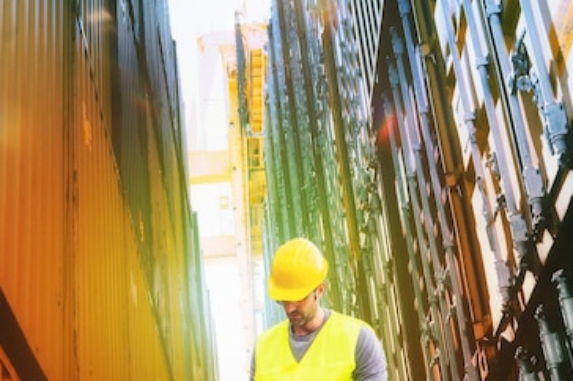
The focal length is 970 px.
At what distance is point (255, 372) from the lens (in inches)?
184

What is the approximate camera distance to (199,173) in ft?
102

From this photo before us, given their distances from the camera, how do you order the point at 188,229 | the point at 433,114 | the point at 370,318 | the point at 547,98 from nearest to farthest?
the point at 547,98 < the point at 433,114 < the point at 370,318 < the point at 188,229

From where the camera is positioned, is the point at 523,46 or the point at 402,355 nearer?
the point at 523,46

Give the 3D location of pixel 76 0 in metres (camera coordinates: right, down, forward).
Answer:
(-1.28, -1.16, 5.87)

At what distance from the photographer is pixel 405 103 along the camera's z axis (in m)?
6.75

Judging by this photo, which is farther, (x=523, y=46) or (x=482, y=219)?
(x=482, y=219)

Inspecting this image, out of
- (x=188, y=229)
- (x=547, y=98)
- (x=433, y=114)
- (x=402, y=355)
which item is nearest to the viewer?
(x=547, y=98)

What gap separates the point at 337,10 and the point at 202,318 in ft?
31.4

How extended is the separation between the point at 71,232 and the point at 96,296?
843mm

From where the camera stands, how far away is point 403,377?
24.1ft

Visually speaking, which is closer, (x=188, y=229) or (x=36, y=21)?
(x=36, y=21)

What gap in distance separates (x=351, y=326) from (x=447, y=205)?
1415 millimetres

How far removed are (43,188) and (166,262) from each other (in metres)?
7.02

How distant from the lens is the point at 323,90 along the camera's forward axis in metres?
11.8

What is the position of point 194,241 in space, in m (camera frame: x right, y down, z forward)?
(-1.74, 0.97, 18.22)

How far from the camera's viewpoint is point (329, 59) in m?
10.8

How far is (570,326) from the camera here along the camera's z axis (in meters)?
3.57

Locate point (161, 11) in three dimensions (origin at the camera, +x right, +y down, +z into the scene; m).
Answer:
(-1.88, -2.69, 14.49)

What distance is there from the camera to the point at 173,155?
14469 mm

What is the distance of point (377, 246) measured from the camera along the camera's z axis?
8107mm

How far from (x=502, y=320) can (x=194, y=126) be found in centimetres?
3303

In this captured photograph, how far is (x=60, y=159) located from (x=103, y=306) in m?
1.34
